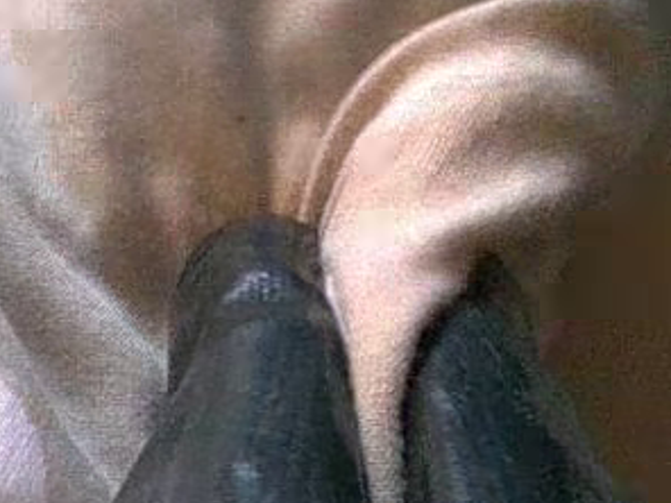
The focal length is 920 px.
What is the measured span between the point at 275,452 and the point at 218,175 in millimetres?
41

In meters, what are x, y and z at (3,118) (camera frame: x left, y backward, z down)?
(0.034, -0.093, -0.014)

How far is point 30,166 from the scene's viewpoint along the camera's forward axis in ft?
0.304

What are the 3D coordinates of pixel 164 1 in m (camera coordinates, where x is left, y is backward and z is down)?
(0.017, -0.091, -0.025)

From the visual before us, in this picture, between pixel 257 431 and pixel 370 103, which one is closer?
pixel 257 431

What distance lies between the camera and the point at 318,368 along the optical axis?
0.064 m

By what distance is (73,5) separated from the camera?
0.092 metres

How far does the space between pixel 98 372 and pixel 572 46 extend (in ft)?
0.183

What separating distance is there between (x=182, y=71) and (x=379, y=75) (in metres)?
0.021

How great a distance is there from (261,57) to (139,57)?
0.041ft

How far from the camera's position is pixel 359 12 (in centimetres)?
9.0

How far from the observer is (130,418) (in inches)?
3.56

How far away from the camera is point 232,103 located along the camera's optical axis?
92 mm

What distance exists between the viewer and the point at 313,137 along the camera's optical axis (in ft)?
0.301

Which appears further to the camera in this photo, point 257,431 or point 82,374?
point 82,374

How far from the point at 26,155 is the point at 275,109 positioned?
2.6cm

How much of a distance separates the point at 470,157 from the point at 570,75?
13 mm

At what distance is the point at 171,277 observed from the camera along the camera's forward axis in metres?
0.093

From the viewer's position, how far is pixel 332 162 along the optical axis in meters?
0.087

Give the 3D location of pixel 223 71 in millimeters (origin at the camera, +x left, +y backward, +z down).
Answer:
(11, -92, -18)

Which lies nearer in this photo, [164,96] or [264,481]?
[264,481]
